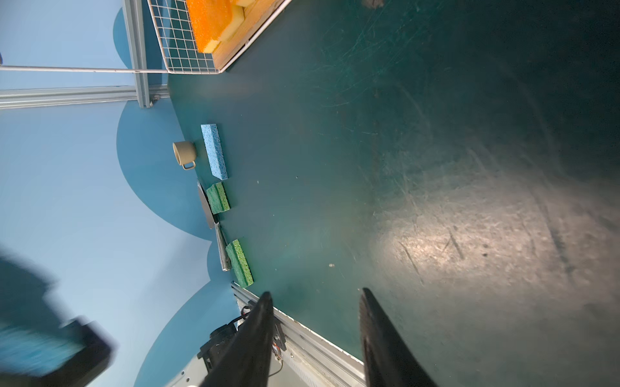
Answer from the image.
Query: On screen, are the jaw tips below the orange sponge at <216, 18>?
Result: Yes.
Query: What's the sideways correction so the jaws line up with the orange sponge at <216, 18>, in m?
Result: Estimate: 0.121 m to the left.
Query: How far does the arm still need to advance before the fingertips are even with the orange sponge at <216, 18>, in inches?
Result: 10.4 in from the fingertips.
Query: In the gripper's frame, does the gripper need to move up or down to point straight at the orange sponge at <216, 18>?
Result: The gripper should go up.
